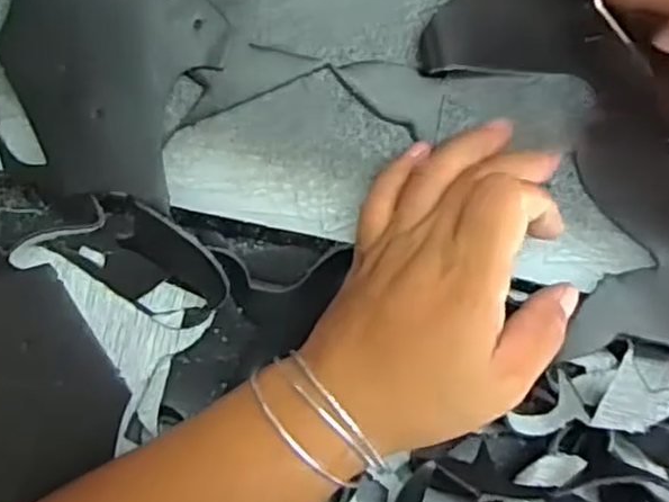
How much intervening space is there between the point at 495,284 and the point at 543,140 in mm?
92

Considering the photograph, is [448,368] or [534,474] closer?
[448,368]

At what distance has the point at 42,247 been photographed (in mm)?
337

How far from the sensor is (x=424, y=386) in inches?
11.52

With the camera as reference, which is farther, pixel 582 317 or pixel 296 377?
pixel 582 317

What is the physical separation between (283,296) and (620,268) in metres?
0.157

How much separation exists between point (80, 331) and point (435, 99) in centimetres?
20.2

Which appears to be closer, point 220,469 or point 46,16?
point 220,469

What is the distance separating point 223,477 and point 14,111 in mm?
189

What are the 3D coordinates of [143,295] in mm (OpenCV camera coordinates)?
(-98, 22, 362)

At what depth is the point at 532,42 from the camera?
347 millimetres

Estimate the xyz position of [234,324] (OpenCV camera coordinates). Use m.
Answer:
(-0.052, 0.037, 0.369)

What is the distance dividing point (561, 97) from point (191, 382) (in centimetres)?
22.5

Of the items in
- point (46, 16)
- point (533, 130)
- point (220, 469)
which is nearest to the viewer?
point (220, 469)

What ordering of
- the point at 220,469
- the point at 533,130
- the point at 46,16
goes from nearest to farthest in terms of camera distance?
the point at 220,469, the point at 46,16, the point at 533,130

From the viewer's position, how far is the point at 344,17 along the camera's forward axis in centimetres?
33.9

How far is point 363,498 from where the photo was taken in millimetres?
369

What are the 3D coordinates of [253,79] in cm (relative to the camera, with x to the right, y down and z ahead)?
(-3.8, -7.9, 33.3)

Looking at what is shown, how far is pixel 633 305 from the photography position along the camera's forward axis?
35.2 cm

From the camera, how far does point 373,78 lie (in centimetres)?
34.1

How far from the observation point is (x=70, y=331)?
1.131ft

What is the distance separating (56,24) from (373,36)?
145 millimetres

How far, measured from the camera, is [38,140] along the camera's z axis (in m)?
0.319
